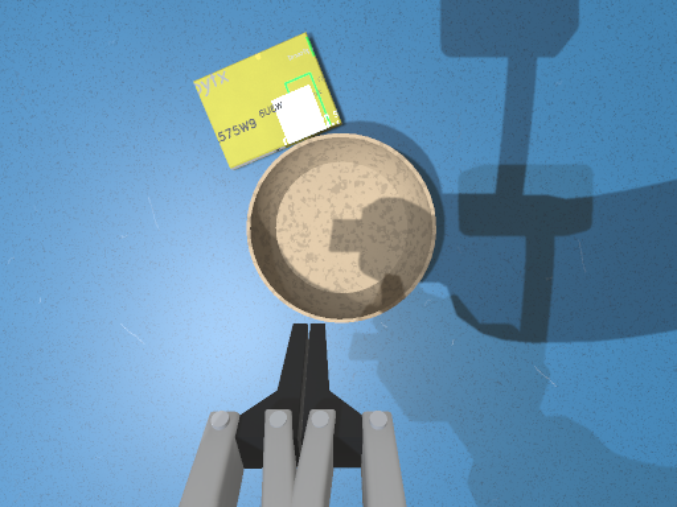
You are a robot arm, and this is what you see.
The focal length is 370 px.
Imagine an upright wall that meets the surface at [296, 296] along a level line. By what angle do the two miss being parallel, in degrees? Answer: 20°
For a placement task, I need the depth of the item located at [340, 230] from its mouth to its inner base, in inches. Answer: 1.0 in
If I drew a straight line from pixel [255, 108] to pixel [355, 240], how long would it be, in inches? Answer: 4.0 in
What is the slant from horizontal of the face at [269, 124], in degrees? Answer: 0°
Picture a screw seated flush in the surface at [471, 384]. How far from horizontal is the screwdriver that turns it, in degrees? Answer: 90°
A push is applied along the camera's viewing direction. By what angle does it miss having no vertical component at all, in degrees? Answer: 84°
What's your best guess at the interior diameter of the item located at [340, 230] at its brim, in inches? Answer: 4.0 in
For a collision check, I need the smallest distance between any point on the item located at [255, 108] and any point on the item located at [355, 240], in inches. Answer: 0.6 in
